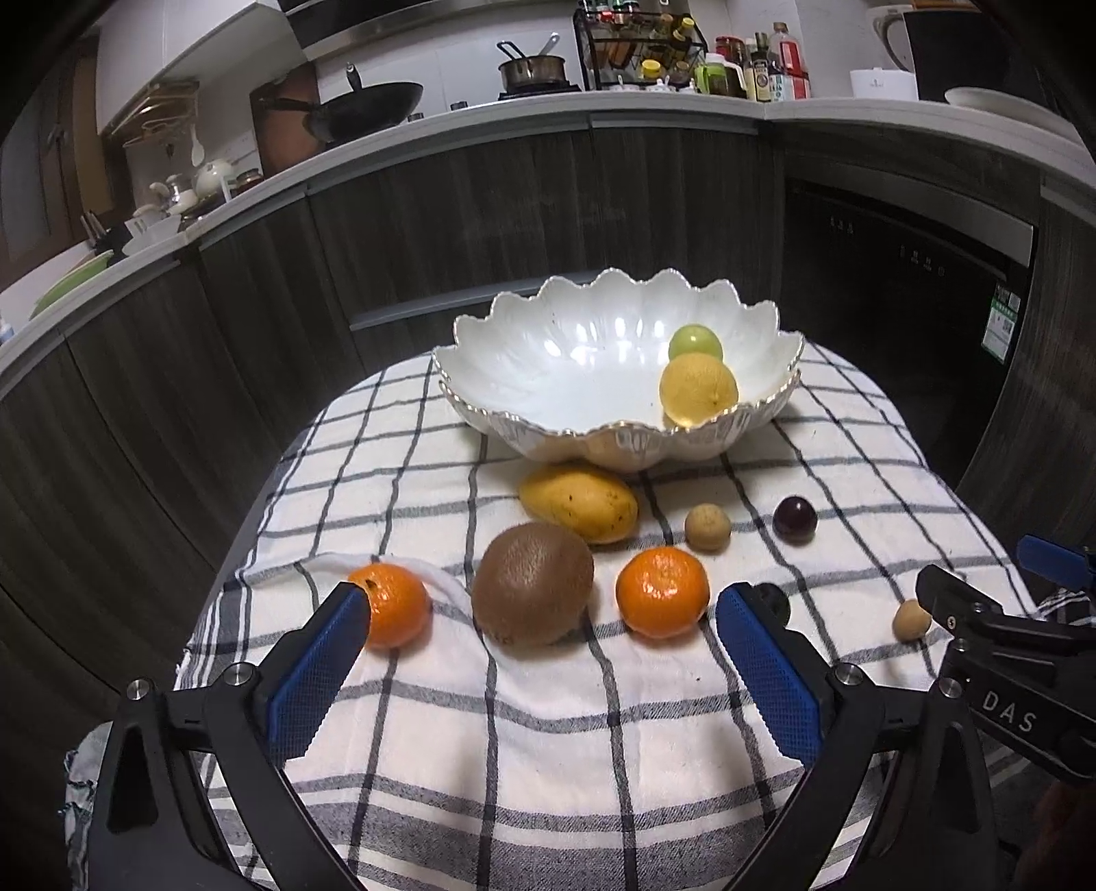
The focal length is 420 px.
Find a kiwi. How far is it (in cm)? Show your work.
Position in the image: (534, 576)
Edges: (532, 522), (532, 645)
Apparent size = 645 - 522 = 123 px
Actual size ~ 5.9 cm
Distance = focal length * actual size / apparent size = 420 * 5.9 / 123 = 20.1 cm
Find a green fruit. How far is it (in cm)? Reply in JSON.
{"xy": [690, 338], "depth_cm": 32.4}
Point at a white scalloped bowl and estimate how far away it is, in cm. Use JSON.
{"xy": [561, 369], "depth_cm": 39.4}
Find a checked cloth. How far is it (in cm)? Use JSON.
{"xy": [607, 759], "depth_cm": 15.0}
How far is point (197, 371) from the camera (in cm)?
75.4
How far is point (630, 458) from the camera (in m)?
0.229
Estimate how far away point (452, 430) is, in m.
0.359
